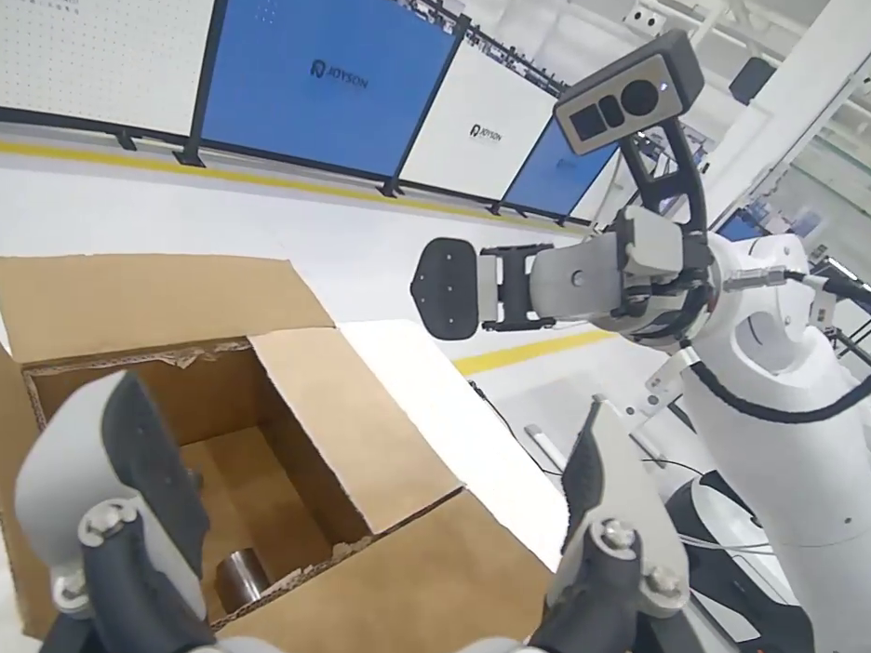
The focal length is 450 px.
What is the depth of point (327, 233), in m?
2.418
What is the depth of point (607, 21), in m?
4.676
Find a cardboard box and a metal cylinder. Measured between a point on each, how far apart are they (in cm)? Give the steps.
Cardboard box: pixel (394, 565), depth ≈ 32.8 cm
Metal cylinder: pixel (241, 579), depth ≈ 39.7 cm
Offset in the image plane ≈ 14.1 cm
Depth offset = 39.7 − 32.8 = 6.9 cm
Distance = √(offset in the image plane² + depth offset²) = √(14.1² + 6.9²) = 15.7 cm
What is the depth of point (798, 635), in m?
1.320
